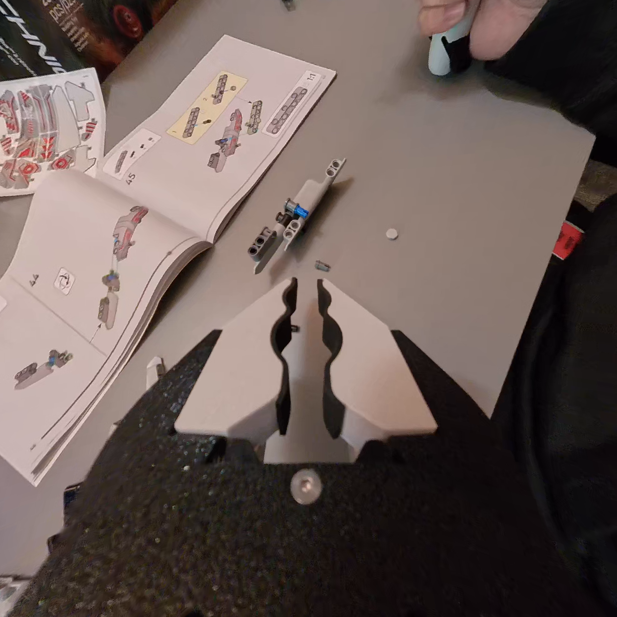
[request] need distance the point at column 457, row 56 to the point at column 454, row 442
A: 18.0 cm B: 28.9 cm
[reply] B
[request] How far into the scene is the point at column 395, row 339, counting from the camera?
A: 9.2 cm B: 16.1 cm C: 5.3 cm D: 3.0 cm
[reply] A
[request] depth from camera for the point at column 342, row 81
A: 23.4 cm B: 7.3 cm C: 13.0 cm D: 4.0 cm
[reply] A
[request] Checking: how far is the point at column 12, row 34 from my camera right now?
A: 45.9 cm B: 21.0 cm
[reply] B
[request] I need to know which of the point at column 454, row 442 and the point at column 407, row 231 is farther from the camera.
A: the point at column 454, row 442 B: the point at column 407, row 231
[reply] B
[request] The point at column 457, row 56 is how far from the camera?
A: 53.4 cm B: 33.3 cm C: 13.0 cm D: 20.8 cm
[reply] D
